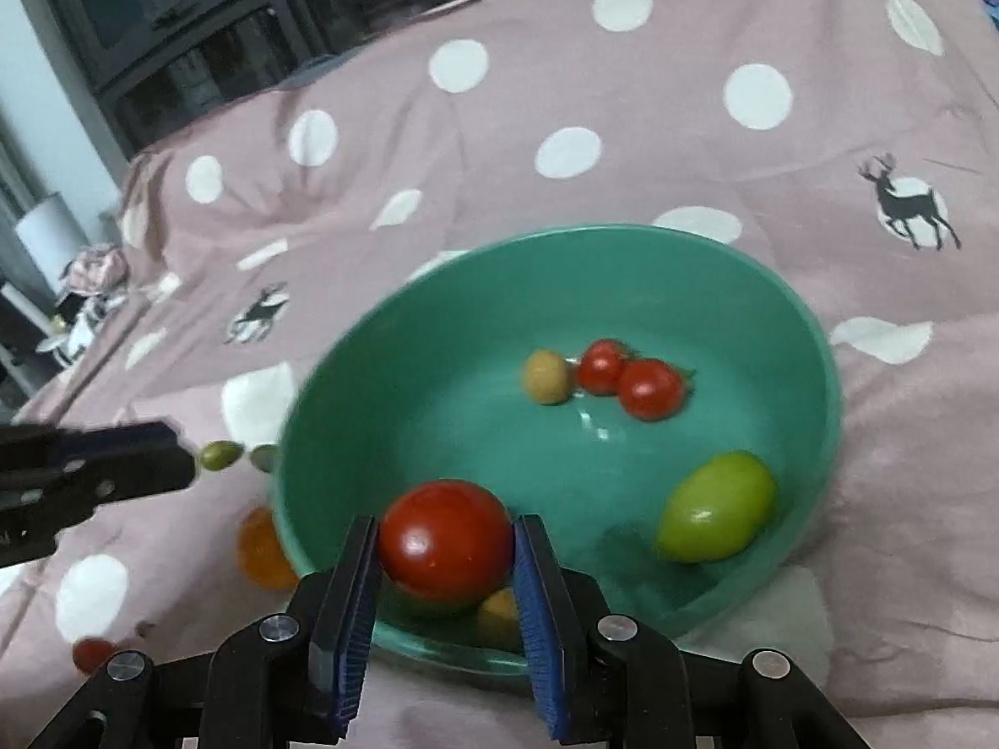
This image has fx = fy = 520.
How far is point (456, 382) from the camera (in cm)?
28.2
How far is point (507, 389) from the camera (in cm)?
28.4
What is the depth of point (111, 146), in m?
1.178
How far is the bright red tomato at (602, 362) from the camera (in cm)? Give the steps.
Actual size: about 2.9 cm
Edges: (592, 394), (609, 340)
Size in pixels = sqrt((609 - 592)^2 + (394 - 340)^2) = 57 px
Depth = focal length * actual size / size in pixels = 520 * 2.9 / 57 = 26.5 cm
